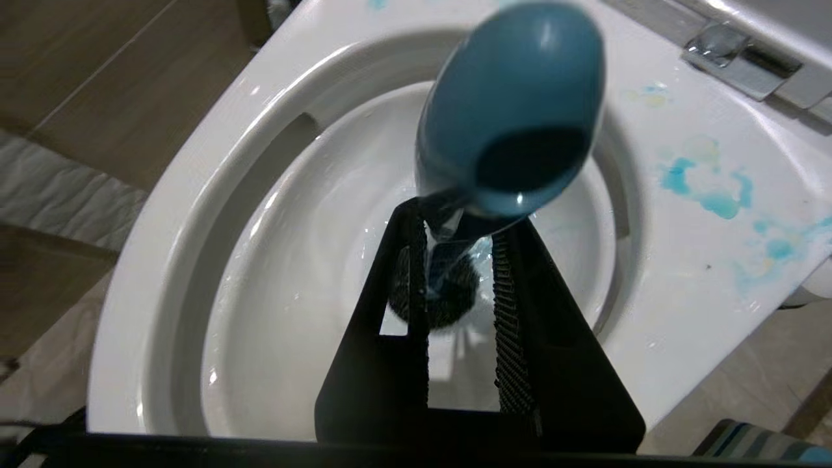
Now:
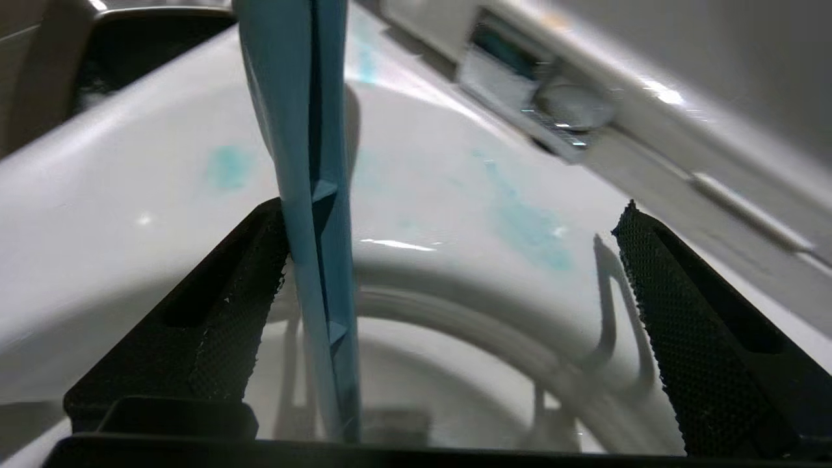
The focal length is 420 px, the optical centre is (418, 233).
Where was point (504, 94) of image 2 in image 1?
out of view
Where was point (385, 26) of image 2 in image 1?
out of view
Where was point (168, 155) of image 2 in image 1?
out of view
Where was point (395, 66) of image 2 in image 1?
out of view
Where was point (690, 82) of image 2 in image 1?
out of view
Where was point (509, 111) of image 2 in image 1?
out of view
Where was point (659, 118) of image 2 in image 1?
out of view
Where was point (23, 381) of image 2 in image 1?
[313, 107]
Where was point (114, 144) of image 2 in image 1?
out of view
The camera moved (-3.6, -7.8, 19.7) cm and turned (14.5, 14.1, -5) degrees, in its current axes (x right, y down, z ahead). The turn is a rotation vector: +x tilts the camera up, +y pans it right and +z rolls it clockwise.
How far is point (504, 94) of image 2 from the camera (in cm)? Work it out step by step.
In image 1: out of view, so can't triangulate
Depth ≈ 15.8 cm
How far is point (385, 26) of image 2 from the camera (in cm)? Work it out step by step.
In image 1: out of view, so can't triangulate
Depth ≈ 18.0 cm
